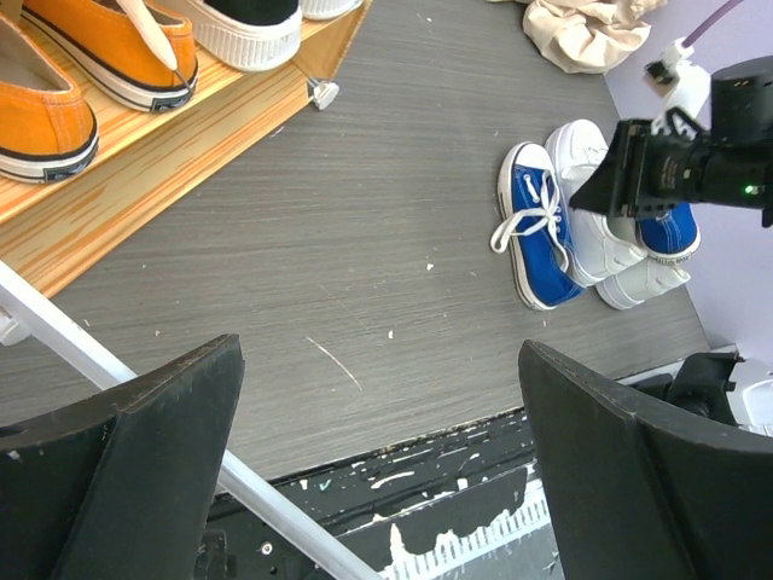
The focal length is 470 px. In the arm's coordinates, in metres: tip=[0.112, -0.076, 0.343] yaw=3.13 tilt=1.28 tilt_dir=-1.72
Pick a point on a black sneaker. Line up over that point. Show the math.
Black sneaker: pixel (254, 35)
Spot straight below the gripper: (228, 428)
Offset right in the image ≈ -0.042 m, ignoring height (the point only appears right of the landing spot because of the viewpoint)
Offset up in the image ≈ 0.261 m
Image right, in the arm's axes = (cos(yaw), sin(yaw)) = (cos(3.13), sin(3.13)) = (-1.000, 0.012)
Image up, in the arm's axes = (-sin(yaw), cos(yaw)) = (-0.012, -1.000)
Move = offset right × image right + offset up × image up = -0.042 × (-1.000, 0.012) + 0.261 × (-0.012, -1.000) = (0.039, -0.262) m
Goal = tip + move = (0.112, -0.076) + (0.039, -0.262) = (0.151, -0.338) m
Distance to move = √(0.039² + (-0.262)²) = 0.265 m
Lined up already (within 0.02 m)? 0.265 ≥ 0.02, so no
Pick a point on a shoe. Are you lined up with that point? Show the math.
Shoe: pixel (50, 139)
Spot straight below the gripper: (228, 428)
Offset right in the image ≈ -0.139 m
Offset up in the image ≈ 0.130 m
Image right, in the arm's axes = (cos(yaw), sin(yaw)) = (cos(3.13), sin(3.13)) = (-1.000, 0.012)
Image up, in the arm's axes = (-sin(yaw), cos(yaw)) = (-0.012, -1.000)
Move = offset right × image right + offset up × image up = -0.139 × (-1.000, 0.012) + 0.130 × (-0.012, -1.000) = (0.137, -0.132) m
Goal = tip + move = (0.112, -0.076) + (0.137, -0.132) = (0.249, -0.208) m
Distance to move = √(0.137² + (-0.132)²) = 0.190 m
Lined up (within 0.02 m)? 0.190 ≥ 0.02, so no
